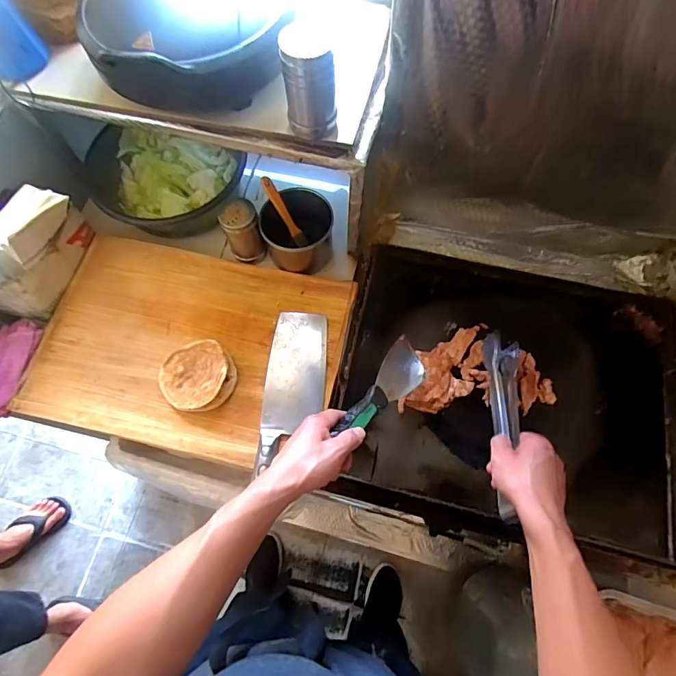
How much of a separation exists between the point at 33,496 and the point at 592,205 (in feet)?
5.923

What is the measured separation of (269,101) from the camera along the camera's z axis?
583mm

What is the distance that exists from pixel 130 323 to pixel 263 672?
0.536 meters

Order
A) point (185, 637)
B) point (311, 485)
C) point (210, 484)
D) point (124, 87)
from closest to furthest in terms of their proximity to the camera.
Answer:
1. point (185, 637)
2. point (311, 485)
3. point (124, 87)
4. point (210, 484)

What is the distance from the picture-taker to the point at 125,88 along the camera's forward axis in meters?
0.557

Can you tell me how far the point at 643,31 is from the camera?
18.07 inches

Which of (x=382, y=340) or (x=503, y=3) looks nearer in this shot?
(x=503, y=3)

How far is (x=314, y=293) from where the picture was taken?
2.424ft

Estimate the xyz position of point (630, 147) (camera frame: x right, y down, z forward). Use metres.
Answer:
(0.394, -0.257, 0.573)

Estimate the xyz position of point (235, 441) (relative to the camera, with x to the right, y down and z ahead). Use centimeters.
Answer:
(-15.5, 15.6, 64.0)

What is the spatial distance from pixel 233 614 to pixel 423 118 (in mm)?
1314

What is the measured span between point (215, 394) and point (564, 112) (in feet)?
1.999

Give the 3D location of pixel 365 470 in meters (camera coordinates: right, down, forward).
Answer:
(0.042, 0.201, 0.645)

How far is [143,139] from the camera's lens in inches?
31.88

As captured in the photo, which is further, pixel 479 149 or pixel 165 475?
pixel 165 475

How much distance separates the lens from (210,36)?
1.674 ft

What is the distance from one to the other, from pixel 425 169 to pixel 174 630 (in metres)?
0.684

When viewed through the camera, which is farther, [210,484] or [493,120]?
[210,484]

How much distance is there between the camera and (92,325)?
0.706 meters

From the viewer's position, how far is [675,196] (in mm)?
642

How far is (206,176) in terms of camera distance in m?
0.797

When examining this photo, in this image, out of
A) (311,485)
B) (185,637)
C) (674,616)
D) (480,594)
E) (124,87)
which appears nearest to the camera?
(185,637)

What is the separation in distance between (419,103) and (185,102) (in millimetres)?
319
